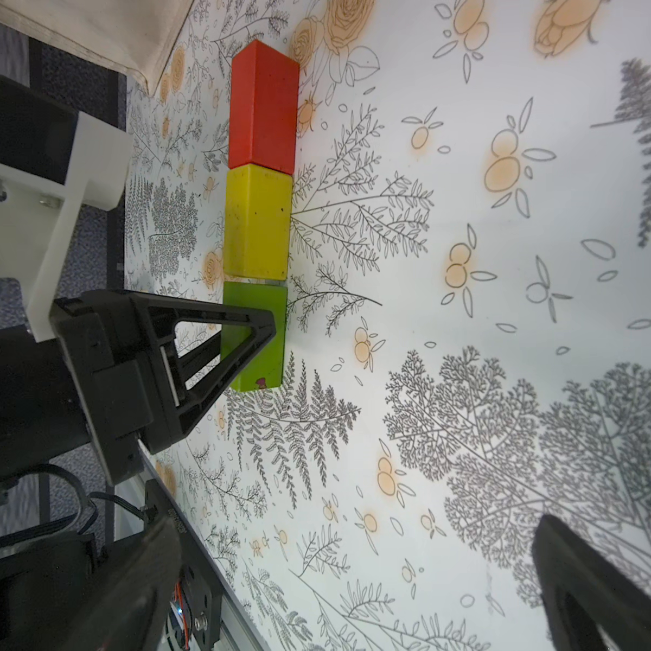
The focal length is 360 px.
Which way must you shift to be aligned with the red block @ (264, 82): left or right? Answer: My answer: left.
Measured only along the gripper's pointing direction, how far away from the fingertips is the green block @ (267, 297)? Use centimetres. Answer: That'd be 14.5 cm.
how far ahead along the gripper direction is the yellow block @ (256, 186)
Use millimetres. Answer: Approx. 158 mm.
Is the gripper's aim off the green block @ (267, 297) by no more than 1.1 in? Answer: No
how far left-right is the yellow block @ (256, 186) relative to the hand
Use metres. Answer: Estimate: 0.056 m to the left.
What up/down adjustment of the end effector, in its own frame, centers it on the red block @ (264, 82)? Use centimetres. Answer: Move the gripper 11.1 cm up.
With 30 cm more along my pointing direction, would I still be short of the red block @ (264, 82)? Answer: No
